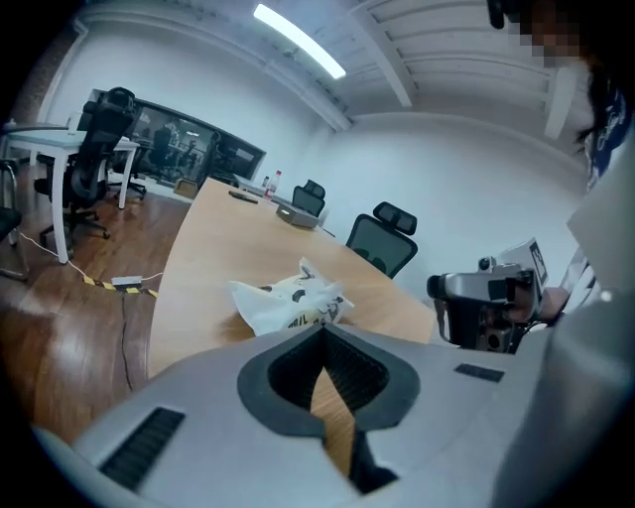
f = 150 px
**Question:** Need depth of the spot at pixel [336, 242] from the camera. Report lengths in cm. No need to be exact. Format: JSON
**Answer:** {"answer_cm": 87}

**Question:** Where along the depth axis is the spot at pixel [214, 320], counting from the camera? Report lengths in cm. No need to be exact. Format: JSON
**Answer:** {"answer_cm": 12}

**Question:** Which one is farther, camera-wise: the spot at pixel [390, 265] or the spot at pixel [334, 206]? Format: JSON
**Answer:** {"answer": "spot at pixel [334, 206]"}

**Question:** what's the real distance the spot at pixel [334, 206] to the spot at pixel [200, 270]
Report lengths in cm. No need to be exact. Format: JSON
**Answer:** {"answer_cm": 212}

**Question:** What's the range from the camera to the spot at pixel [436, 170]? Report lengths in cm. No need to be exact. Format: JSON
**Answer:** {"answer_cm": 125}

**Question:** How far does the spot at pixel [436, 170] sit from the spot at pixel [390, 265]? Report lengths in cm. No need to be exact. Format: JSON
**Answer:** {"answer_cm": 124}

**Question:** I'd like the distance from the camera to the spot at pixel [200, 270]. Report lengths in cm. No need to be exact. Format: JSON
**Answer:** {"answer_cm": 16}

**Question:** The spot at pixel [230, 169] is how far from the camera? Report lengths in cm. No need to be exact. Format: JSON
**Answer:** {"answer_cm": 226}

